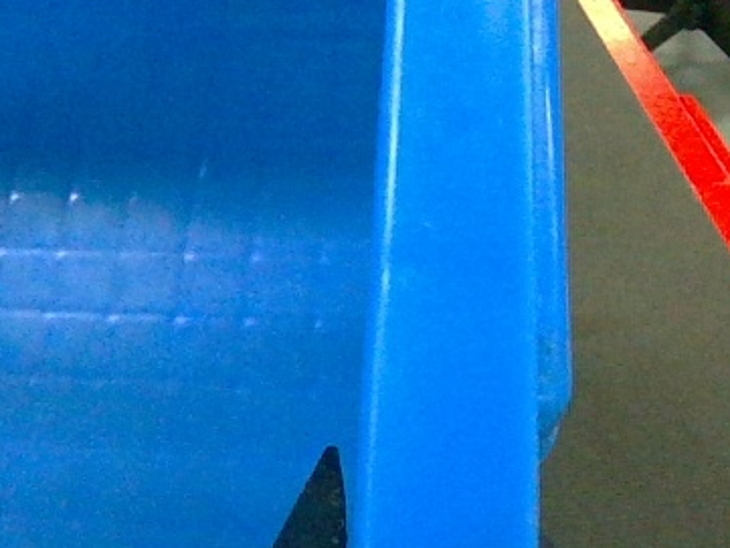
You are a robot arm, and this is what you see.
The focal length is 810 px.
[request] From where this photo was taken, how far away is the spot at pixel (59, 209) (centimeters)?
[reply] around 26.3 centimeters
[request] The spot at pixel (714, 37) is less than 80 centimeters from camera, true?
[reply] no
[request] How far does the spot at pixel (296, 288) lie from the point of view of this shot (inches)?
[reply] around 9.5 inches
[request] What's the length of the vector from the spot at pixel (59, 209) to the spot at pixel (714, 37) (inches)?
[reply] around 80.1 inches
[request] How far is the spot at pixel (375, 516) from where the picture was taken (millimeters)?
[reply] around 68 millimeters
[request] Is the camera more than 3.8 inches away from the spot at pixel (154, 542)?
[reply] yes
